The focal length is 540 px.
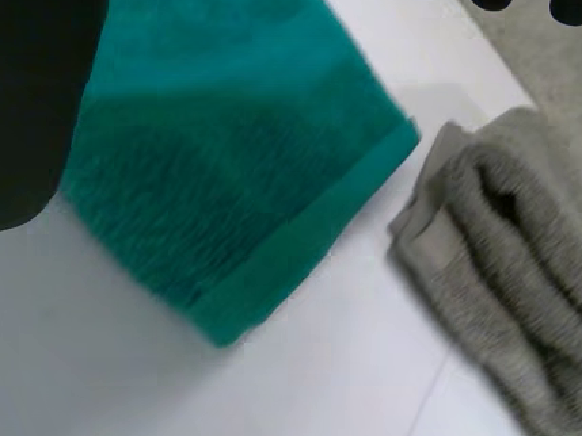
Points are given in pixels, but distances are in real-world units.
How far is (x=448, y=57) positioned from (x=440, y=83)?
59 mm

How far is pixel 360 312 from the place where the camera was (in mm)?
238

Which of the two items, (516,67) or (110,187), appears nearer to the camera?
(110,187)

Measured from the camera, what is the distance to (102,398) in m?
0.155

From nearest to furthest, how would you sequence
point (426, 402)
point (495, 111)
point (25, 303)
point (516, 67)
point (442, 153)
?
1. point (25, 303)
2. point (426, 402)
3. point (442, 153)
4. point (495, 111)
5. point (516, 67)

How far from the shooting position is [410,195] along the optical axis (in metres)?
0.311

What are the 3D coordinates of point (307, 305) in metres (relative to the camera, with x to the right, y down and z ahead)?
(0.007, 0.035, 0.221)

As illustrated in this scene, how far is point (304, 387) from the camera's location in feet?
0.660

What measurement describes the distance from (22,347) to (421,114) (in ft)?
0.971

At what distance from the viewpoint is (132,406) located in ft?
0.523

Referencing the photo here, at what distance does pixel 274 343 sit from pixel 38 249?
8.7 centimetres

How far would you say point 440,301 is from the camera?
0.253 meters

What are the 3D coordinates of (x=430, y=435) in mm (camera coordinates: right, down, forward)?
(60, 93, 231)

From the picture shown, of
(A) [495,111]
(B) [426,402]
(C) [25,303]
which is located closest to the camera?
(C) [25,303]

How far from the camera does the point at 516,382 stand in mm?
255

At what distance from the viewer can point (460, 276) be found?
0.248 metres

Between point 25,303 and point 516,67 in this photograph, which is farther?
point 516,67

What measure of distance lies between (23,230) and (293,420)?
0.108 metres

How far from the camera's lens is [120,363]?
0.163m

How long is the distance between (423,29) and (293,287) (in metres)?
0.334

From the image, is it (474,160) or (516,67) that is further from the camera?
(516,67)

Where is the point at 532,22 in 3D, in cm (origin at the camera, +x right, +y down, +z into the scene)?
(26.8, -21.8, 56.4)
